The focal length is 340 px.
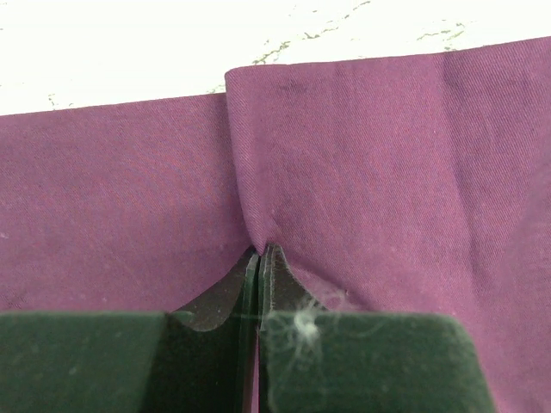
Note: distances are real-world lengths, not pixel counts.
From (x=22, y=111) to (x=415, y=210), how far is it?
0.16 metres

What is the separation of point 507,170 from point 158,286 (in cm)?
15.2

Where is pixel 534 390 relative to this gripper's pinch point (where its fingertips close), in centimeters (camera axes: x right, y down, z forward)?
(13.1, 6.8, 1.3)

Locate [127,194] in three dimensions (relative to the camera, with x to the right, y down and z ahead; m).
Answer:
(-0.060, -0.006, 0.133)

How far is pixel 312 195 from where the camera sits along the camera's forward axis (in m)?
0.14

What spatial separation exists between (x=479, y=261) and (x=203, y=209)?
0.12 metres

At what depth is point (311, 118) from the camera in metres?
0.13

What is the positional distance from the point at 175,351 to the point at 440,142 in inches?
5.34

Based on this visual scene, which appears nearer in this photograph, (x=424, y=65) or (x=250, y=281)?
(x=250, y=281)

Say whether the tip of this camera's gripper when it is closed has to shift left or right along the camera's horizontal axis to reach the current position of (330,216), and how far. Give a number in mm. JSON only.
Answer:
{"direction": "right", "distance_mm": 28}

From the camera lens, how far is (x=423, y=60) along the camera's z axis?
0.13 metres

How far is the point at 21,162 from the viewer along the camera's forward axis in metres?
0.13

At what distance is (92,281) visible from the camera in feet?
0.45

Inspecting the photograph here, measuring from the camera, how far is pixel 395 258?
5.65 inches

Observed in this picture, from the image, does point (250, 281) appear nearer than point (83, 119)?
Yes

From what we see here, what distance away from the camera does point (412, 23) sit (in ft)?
0.43

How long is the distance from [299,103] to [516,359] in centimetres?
15.5

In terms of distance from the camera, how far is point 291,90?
0.13m

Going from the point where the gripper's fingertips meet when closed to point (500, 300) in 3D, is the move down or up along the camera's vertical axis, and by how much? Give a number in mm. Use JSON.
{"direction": "down", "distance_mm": 22}

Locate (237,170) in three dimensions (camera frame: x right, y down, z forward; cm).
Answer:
(-1.6, -1.6, 13.2)

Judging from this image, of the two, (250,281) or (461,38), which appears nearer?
(250,281)

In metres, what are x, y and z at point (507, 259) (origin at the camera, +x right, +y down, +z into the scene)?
(0.101, 0.021, 0.147)

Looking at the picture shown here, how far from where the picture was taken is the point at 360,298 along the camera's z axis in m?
0.14

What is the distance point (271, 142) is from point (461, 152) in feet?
0.26

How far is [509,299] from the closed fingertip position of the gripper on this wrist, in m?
0.11
